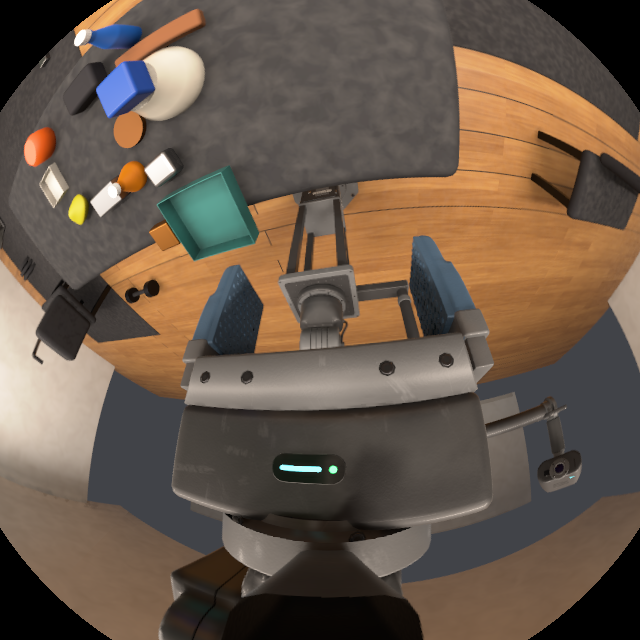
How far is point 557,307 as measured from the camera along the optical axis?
1.896 meters

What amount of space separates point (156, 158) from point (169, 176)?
0.187 ft

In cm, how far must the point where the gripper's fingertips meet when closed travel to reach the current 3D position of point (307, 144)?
42.0

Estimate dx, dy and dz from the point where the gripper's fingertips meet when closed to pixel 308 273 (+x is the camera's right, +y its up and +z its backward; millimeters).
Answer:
(-33, 86, -418)

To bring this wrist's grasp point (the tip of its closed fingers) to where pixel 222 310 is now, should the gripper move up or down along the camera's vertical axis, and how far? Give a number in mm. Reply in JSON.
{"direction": "down", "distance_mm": 22}

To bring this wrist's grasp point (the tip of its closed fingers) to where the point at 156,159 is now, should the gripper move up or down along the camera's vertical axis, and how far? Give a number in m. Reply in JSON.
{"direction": "up", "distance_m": 0.323}

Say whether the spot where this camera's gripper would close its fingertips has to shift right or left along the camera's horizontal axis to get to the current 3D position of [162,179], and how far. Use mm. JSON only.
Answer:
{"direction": "left", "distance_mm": 361}

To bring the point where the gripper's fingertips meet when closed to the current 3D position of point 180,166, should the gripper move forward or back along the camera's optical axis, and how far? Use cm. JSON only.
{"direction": "forward", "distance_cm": 24.3}

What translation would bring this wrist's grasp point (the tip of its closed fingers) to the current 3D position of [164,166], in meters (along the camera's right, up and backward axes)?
(-0.344, 0.308, -0.212)

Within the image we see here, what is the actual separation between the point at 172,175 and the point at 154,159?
0.063m

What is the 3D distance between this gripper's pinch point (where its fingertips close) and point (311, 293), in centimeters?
43.0

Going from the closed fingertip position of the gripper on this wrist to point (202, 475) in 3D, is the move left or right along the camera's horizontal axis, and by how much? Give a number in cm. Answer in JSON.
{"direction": "left", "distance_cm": 4.0}

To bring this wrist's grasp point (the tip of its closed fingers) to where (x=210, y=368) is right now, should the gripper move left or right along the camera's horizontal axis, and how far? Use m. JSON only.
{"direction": "left", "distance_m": 0.044}

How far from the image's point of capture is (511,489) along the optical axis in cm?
344.6

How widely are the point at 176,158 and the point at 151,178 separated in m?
0.075

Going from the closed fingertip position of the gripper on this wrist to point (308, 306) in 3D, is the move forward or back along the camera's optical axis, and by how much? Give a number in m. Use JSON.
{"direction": "forward", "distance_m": 0.420}

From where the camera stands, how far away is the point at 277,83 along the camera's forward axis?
10.40 inches

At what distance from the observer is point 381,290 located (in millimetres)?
609

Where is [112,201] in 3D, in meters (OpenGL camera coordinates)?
(-0.552, 0.315, -0.374)

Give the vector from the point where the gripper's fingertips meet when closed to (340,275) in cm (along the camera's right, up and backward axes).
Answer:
(4.4, 7.9, -41.1)
